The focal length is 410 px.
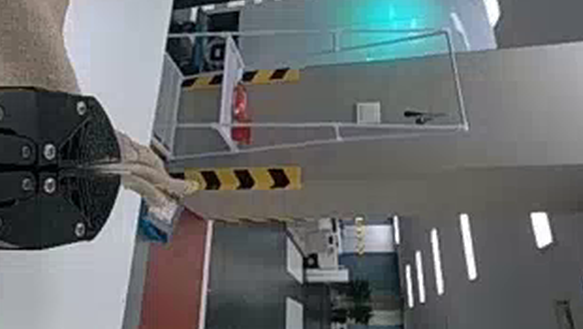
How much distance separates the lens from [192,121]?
2.347m

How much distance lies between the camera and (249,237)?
4258mm

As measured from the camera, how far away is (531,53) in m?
2.190

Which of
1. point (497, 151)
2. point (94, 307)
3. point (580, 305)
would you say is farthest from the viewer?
point (580, 305)

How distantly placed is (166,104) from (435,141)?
1.422 meters

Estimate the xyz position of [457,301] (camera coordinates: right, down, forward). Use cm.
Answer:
(269.4, 224.4, 687.1)

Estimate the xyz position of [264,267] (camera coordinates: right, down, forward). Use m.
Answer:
(-0.341, 1.250, 4.923)

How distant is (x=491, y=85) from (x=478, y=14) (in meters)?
0.499

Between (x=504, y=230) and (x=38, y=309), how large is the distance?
5155 mm

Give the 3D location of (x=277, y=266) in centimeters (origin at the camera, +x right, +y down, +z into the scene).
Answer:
(-21.3, 143.0, 575.0)

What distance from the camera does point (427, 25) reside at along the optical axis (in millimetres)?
2407

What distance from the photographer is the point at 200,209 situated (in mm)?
2665

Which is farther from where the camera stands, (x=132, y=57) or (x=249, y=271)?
(x=249, y=271)

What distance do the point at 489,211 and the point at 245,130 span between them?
5.310 feet

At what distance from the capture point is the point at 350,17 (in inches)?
99.11

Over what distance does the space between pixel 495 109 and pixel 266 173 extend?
1.187m

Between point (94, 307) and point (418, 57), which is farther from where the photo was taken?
point (418, 57)

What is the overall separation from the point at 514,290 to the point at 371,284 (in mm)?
9324

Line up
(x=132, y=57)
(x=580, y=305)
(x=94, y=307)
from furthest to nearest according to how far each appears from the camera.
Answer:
(x=580, y=305), (x=132, y=57), (x=94, y=307)

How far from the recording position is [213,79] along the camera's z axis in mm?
2428

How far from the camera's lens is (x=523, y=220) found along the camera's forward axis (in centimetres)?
422.3

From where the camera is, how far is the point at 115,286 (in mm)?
417

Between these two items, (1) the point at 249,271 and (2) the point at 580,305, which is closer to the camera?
(2) the point at 580,305
